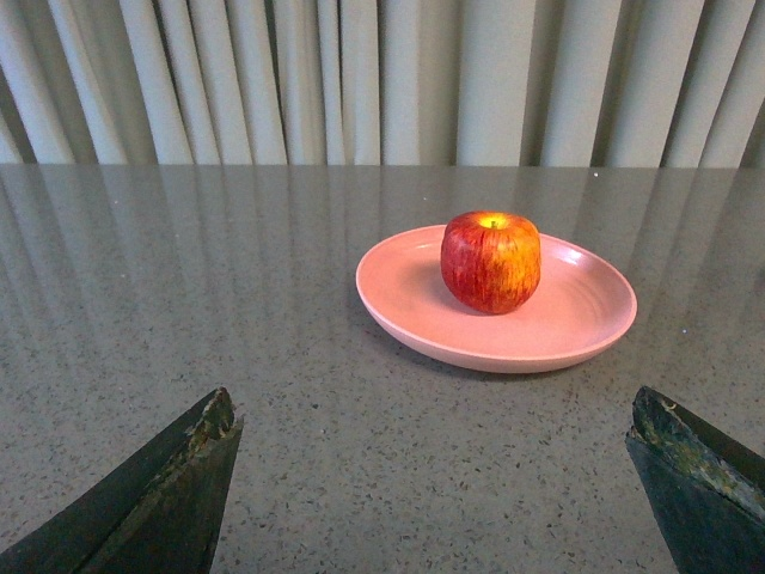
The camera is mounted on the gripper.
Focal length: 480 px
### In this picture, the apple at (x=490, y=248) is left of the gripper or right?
right

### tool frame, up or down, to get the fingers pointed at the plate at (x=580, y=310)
down

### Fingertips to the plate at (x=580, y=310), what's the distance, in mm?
275

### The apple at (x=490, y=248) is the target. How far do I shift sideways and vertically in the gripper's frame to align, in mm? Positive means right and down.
(60, 58)

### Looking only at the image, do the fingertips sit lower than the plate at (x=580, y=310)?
yes

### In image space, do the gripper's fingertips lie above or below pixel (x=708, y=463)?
above

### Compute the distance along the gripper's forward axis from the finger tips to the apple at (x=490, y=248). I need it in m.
0.201

